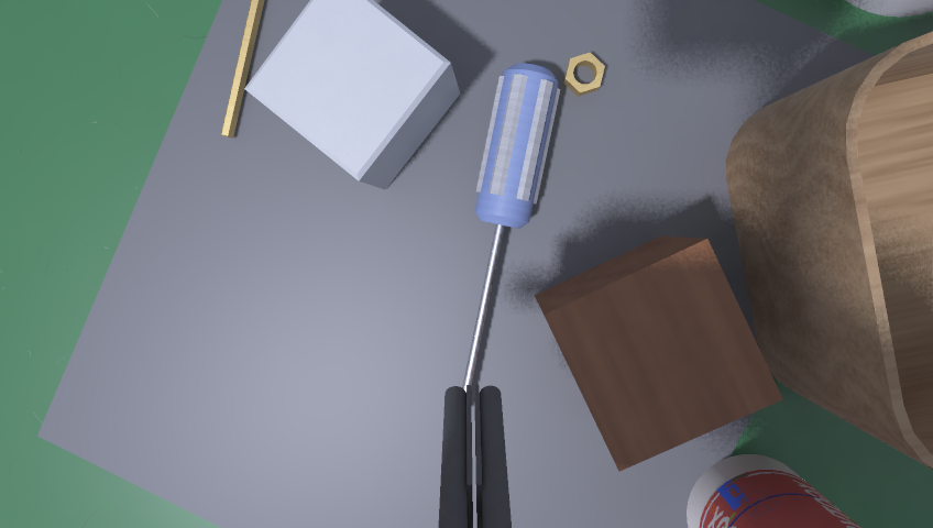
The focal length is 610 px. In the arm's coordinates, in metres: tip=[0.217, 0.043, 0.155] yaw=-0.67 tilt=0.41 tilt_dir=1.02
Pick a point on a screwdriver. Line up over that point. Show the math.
Screwdriver: pixel (512, 165)
Going straight down, the gripper lands at: (485, 335)
Offset right in the image ≈ 0.010 m
Offset up in the image ≈ 0.063 m
Image right, in the arm's axes = (cos(yaw), sin(yaw)) = (cos(-0.67), sin(-0.67)) = (0.784, -0.621)
Image up, in the arm's axes = (-sin(yaw), cos(yaw)) = (0.621, 0.784)
Move = offset right × image right + offset up × image up = 0.010 × (0.784, -0.621) + 0.063 × (0.621, 0.784) = (0.047, 0.043) m
New position = tip + move = (0.217, 0.043) + (0.047, 0.043) = (0.264, 0.086) m
Length of the move = √(0.047² + 0.043²) = 0.064 m
Lined up before moving (within 0.02 m)? 0.064 ≥ 0.02, so no
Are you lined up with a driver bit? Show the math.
Driver bit: pixel (242, 67)
Going straight down, the gripper lands at: (485, 335)
Offset right in the image ≈ -0.091 m
Offset up in the image ≈ 0.103 m
Image right, in the arm's axes = (cos(yaw), sin(yaw)) = (cos(-0.67), sin(-0.67)) = (0.784, -0.621)
Image up, in the arm's axes = (-sin(yaw), cos(yaw)) = (0.621, 0.784)
Move = offset right × image right + offset up × image up = -0.091 × (0.784, -0.621) + 0.103 × (0.621, 0.784) = (-0.007, 0.137) m
New position = tip + move = (0.217, 0.043) + (-0.007, 0.137) = (0.210, 0.180) m
Length of the move = √((-0.007)² + 0.137²) = 0.137 m
Lined up (within 0.02 m)? 0.137 ≥ 0.02, so no
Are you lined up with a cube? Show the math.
Cube: pixel (658, 347)
Going straight down, the gripper lands at: (485, 335)
Offset right in the image ≈ 0.052 m
Offset up in the image ≈ 0.005 m
Image right, in the arm's axes = (cos(yaw), sin(yaw)) = (cos(-0.67), sin(-0.67)) = (0.784, -0.621)
Image up, in the arm's axes = (-sin(yaw), cos(yaw)) = (0.621, 0.784)
Move = offset right × image right + offset up × image up = 0.052 × (0.784, -0.621) + 0.005 × (0.621, 0.784) = (0.044, -0.028) m
New position = tip + move = (0.217, 0.043) + (0.044, -0.028) = (0.261, 0.015) m
Length of the move = √(0.044² + (-0.028)²) = 0.052 m
Lined up (within 0.02 m)? 0.052 ≥ 0.02, so no
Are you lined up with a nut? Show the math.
Nut: pixel (590, 63)
Going straight down, the gripper lands at: (485, 335)
Offset right in the image ≈ 0.039 m
Offset up in the image ≈ 0.100 m
Image right, in the arm's axes = (cos(yaw), sin(yaw)) = (cos(-0.67), sin(-0.67)) = (0.784, -0.621)
Image up, in the arm's axes = (-sin(yaw), cos(yaw)) = (0.621, 0.784)
Move = offset right × image right + offset up × image up = 0.039 × (0.784, -0.621) + 0.100 × (0.621, 0.784) = (0.093, 0.054) m
New position = tip + move = (0.217, 0.043) + (0.093, 0.054) = (0.310, 0.097) m
Length of the move = √(0.093² + 0.054²) = 0.108 m
Lined up (within 0.02 m)? 0.108 ≥ 0.02, so no
